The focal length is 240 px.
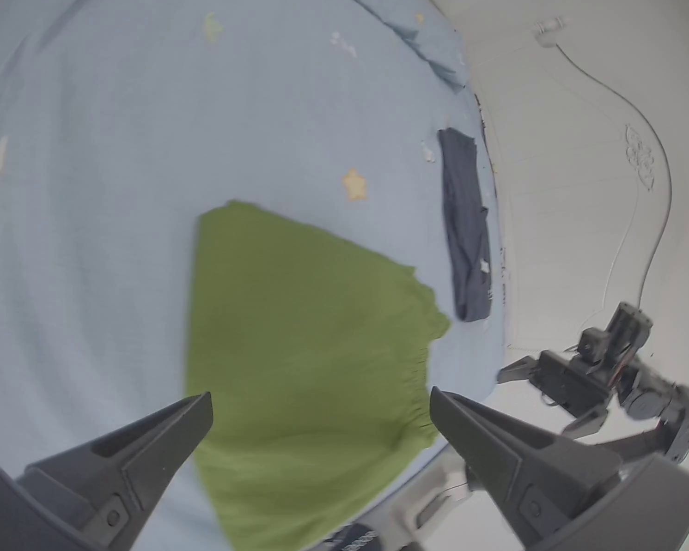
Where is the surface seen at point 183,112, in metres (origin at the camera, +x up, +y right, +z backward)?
(0.125, -0.120, -0.135)

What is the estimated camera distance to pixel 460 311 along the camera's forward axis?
426 mm

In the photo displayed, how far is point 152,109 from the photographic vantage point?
0.390 ft

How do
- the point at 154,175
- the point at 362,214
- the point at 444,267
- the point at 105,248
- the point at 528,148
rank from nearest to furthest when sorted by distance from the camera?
the point at 105,248 < the point at 154,175 < the point at 362,214 < the point at 444,267 < the point at 528,148

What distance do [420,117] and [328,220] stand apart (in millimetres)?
344

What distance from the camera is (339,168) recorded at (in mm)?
243

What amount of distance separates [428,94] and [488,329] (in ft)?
1.96

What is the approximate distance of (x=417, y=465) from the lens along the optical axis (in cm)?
34.2

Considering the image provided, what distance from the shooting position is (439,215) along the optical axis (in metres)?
0.40

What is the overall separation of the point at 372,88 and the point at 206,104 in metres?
0.26

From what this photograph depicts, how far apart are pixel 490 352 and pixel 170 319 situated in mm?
741

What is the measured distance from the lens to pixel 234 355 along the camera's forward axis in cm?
13.9

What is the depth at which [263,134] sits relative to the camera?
0.18 m

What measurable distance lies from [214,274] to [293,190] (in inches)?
4.29

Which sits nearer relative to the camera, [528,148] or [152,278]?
[152,278]

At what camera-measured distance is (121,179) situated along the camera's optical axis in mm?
109

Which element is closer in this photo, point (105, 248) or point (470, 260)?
point (105, 248)

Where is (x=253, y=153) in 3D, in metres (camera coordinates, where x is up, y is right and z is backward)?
(0.102, -0.074, -0.177)

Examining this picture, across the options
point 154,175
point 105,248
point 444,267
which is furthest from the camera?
point 444,267

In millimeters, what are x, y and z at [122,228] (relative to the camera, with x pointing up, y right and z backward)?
(30, -137, -111)

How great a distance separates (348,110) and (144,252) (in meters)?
0.27

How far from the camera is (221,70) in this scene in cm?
15.4
